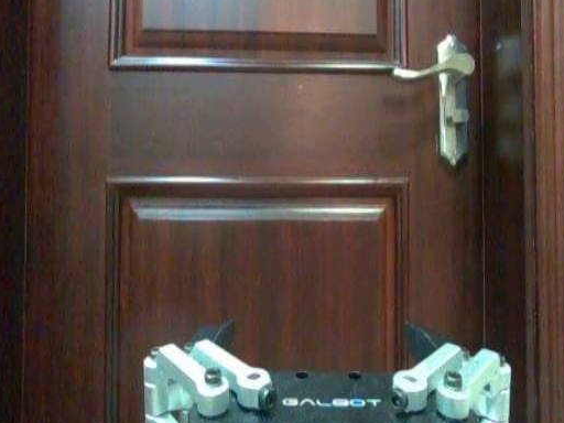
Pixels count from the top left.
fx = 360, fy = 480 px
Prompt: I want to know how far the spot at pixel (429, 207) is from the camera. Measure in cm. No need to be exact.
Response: The camera is 54 cm from the spot at pixel (429, 207).

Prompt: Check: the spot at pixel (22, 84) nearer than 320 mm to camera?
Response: No.

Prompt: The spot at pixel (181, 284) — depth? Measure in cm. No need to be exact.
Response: 55 cm.

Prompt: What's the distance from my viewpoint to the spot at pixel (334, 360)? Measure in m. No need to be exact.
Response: It's roughly 0.54 m from the lens.

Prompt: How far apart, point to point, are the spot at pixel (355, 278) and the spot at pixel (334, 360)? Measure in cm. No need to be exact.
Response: Roughly 10 cm.

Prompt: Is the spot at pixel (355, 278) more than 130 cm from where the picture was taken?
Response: No.

